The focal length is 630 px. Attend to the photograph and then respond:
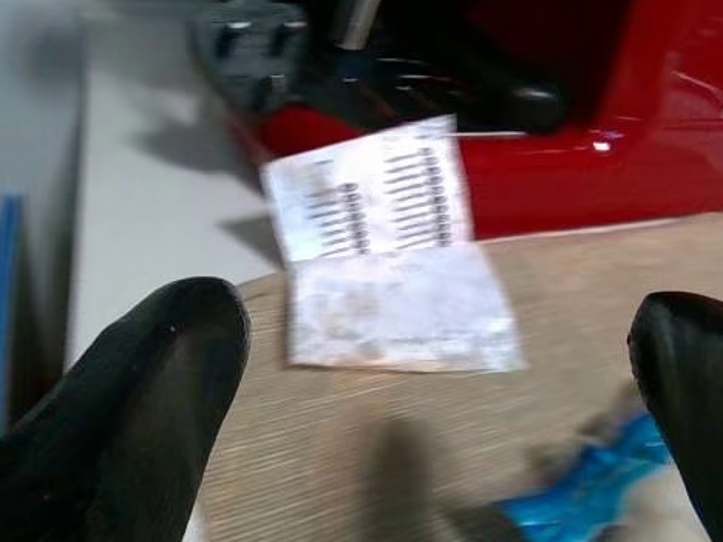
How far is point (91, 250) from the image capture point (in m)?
0.236

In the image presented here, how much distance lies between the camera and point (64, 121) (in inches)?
16.55

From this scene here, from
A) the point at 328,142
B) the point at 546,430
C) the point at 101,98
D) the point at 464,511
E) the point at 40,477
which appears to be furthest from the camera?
the point at 101,98

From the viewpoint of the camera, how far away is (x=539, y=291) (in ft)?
0.781

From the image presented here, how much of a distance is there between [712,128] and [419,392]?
208mm

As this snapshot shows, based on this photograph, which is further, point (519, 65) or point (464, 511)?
point (519, 65)

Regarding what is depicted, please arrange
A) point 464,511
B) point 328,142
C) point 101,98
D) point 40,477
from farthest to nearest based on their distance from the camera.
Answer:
point 101,98, point 328,142, point 464,511, point 40,477

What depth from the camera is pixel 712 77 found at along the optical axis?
0.270 meters

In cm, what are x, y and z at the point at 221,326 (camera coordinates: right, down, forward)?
(-2.0, 0.8, 9.2)

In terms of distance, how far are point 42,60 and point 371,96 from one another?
0.778ft

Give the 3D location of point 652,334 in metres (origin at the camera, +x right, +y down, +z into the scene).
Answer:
(0.045, 0.010, 0.095)

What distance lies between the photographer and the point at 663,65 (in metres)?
0.257

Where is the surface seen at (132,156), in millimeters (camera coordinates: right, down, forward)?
(-109, -54, 300)

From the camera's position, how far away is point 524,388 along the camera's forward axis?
192 millimetres

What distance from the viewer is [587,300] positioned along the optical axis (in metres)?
0.236

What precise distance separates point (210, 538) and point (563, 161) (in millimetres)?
201

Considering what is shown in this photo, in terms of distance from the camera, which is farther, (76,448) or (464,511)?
(464,511)

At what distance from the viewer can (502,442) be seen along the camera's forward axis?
17.4cm

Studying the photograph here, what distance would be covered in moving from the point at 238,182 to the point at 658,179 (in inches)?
7.77

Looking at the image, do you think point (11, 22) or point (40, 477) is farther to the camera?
point (11, 22)

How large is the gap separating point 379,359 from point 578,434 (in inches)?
2.43

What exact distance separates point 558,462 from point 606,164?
0.154m

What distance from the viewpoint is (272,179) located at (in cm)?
22.1
